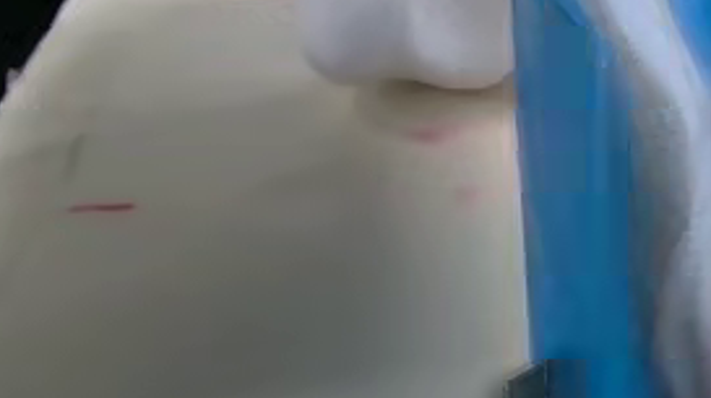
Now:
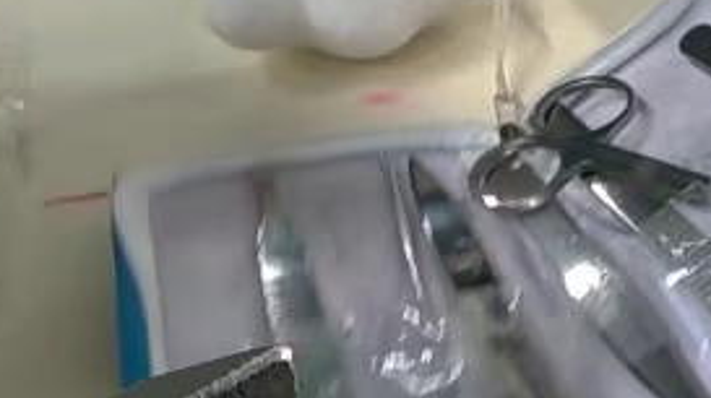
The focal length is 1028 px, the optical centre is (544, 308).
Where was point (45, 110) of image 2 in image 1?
[110, 112]
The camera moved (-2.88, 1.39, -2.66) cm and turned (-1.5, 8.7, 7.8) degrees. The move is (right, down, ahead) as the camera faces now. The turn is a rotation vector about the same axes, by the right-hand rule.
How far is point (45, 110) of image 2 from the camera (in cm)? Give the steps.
In image 1: (110, 112)
Lens distortion: small
Without the rotation = (110, 112) rotated by (1.5, -8.7, -7.8) degrees = (-118, 144)
Parallax in x = -118 − 45 = -163 px
Pixels from centre = -118 − 544 = -662 px
Depth = (focal length × move right − pixels from centre × move ahead) / parallax = (1028 × (-2.88) − (-662) × (-2.66)) / (-163) = (-2960.64 − 1760.92) / (-163) = -4721.56 / (-163) = 29.0 cm
